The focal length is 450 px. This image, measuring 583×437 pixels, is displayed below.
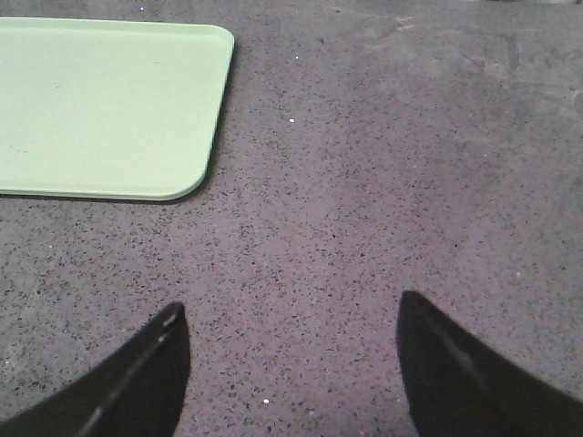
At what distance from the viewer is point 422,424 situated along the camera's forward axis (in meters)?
0.10

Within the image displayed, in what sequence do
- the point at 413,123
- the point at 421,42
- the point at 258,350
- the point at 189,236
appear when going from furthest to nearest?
the point at 421,42, the point at 413,123, the point at 189,236, the point at 258,350

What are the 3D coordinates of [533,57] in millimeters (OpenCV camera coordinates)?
(279, -171, 517)

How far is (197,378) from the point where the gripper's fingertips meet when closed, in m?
0.19

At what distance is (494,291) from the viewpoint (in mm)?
321

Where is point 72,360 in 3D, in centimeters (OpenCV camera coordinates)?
(-13.6, 9.6, 28.5)

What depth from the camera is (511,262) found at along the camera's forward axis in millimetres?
337

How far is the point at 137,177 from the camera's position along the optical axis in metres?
0.38

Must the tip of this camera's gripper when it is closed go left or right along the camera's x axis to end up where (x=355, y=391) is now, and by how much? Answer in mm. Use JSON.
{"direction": "right", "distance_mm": 38}

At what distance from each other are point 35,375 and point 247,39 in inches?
16.21

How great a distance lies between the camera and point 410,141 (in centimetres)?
42.2

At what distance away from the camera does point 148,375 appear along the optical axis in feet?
0.28

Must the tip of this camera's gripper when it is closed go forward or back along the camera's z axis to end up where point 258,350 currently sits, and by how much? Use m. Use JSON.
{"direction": "forward", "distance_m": 0.173}

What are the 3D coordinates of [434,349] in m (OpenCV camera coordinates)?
(0.029, 0.028, 0.090)

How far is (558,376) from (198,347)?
228mm

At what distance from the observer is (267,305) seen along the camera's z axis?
31.1 cm

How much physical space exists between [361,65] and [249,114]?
0.492 ft

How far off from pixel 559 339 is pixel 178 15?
1.749 ft

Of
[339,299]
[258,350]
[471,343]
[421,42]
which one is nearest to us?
[471,343]

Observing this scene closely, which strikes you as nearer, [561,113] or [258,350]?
[258,350]

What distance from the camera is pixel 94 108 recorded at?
0.44 metres

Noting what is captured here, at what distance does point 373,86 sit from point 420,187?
146 millimetres

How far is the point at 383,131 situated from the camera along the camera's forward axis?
0.43m

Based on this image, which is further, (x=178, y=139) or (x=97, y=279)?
(x=178, y=139)

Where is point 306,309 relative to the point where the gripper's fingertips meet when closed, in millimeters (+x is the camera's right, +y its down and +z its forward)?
(9, 38, 192)

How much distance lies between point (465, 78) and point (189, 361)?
0.47 metres

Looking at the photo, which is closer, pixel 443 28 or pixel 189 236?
pixel 189 236
